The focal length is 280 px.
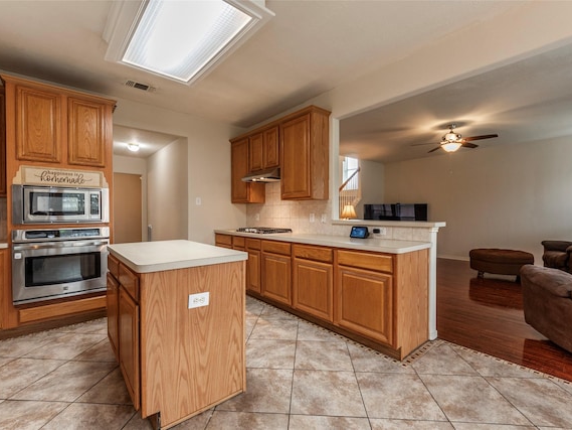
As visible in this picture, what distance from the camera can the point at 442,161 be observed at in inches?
280

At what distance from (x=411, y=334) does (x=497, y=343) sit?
2.77 feet

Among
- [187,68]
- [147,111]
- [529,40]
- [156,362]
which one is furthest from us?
[147,111]

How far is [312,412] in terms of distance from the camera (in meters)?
1.60

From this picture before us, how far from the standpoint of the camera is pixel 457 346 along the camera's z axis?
7.81ft

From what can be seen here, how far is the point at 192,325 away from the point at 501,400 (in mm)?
1915

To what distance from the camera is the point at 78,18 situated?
6.90ft

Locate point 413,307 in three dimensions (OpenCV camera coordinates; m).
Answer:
(1.05, 0.76, 2.29)

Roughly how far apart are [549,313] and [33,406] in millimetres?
3853

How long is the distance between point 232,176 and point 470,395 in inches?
153

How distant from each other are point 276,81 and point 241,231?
2032mm

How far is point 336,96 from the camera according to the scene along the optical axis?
3.29 metres

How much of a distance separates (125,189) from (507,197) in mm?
8632

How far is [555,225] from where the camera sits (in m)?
5.57

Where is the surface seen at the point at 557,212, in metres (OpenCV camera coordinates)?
(5.41, -0.04, 5.55)

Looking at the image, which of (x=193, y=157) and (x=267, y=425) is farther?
(x=193, y=157)

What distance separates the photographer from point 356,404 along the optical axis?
167cm

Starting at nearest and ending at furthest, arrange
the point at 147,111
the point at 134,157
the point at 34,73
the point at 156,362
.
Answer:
the point at 156,362 < the point at 34,73 < the point at 147,111 < the point at 134,157

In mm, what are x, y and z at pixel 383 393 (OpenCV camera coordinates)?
(623, 1139, 1777)

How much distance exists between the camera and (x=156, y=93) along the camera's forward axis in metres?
3.44

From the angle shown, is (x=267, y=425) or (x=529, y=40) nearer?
(x=267, y=425)

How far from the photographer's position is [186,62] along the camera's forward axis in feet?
7.59

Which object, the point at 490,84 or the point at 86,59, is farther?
the point at 490,84
